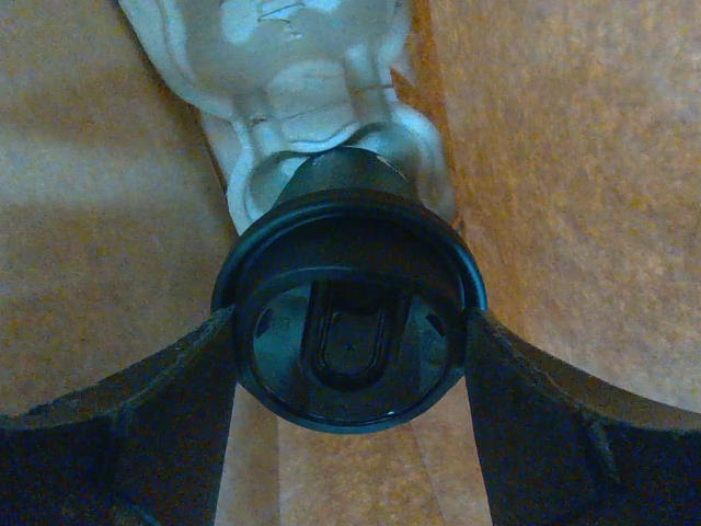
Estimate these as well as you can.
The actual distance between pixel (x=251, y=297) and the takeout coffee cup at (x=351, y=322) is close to 1.1 inches.
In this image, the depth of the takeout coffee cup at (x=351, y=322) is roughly 5.2 inches.
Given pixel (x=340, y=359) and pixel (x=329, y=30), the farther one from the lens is pixel (x=329, y=30).
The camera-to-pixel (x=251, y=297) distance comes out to 4.9 inches.
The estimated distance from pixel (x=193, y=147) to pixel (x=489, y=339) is 6.1 inches.
